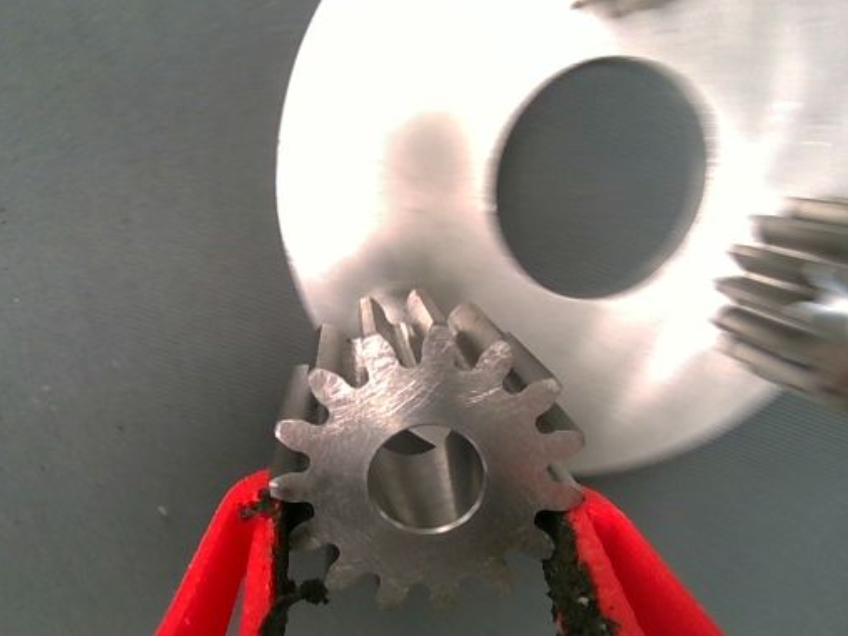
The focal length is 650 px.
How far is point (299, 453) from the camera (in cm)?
8.5
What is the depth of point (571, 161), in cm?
14.6
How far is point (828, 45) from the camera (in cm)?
14.0
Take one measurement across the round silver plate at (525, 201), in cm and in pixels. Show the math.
Physical size ≈ 11.4 cm
Endpoints: (279, 201), (778, 201)
Size in pixels = 778 − 279 = 499 px
